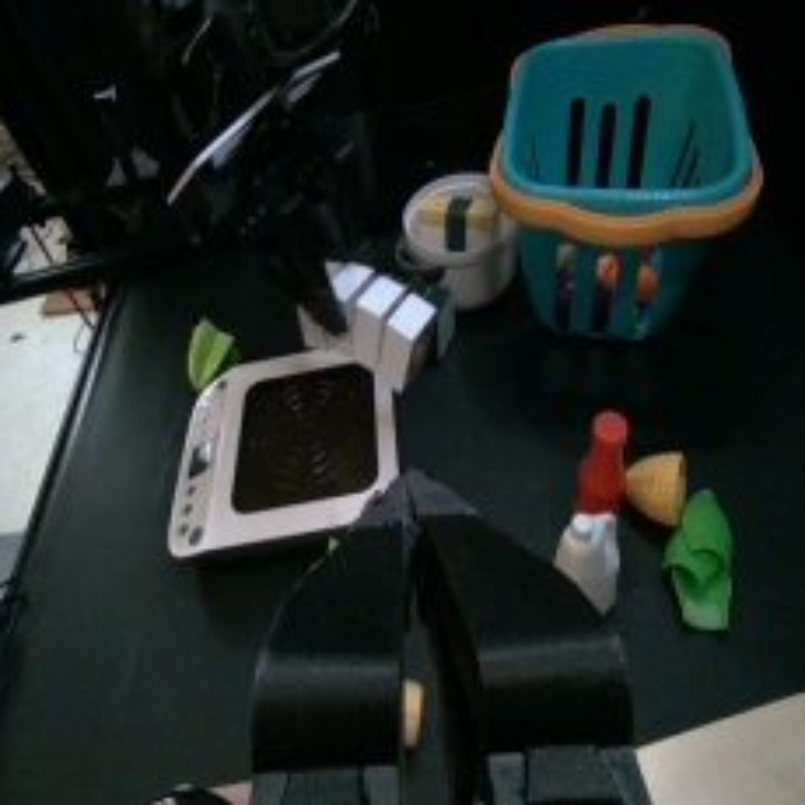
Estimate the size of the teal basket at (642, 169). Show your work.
Actual size ≈ 17.4 cm
Opposite edges: (501, 213), (753, 150)
Size in pixels = √((753 - 501)² + (213 - 150)²) = 260 px
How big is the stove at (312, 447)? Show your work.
Actual size ≈ 16.6 cm
Opposite edges: (179, 462), (395, 439)
Size in pixels = √((395 - 179)² + (462 - 439)²) = 217 px
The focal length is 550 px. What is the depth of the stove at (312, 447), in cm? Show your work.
Depth = focal length · actual size / size in pixels = 550 · 16.6 / 217 = 42.1 cm
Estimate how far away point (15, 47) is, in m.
0.592
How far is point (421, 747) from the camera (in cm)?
30.1
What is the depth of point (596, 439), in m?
0.331
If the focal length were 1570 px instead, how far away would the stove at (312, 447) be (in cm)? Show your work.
Depth = focal length · actual size / size in pixels = 1570 · 16.6 / 217 = 120.1 cm
